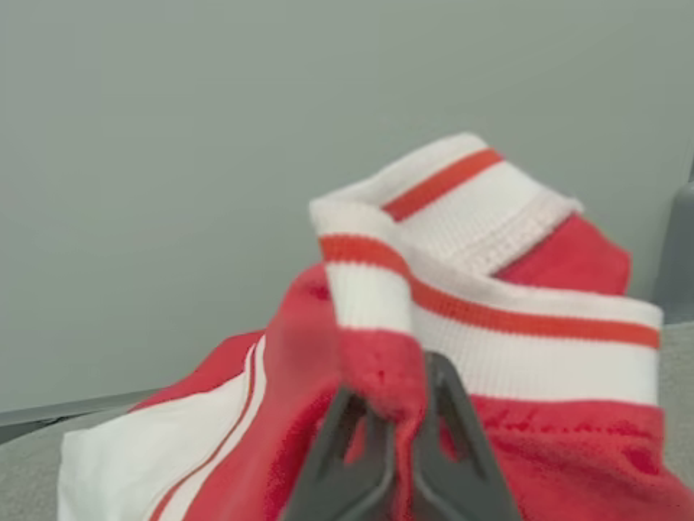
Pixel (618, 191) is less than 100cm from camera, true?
yep
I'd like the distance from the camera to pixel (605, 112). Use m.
0.553m
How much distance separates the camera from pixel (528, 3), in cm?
49.6cm
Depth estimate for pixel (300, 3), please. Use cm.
49.0cm
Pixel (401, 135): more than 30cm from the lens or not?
yep
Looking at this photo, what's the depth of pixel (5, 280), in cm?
63.1cm
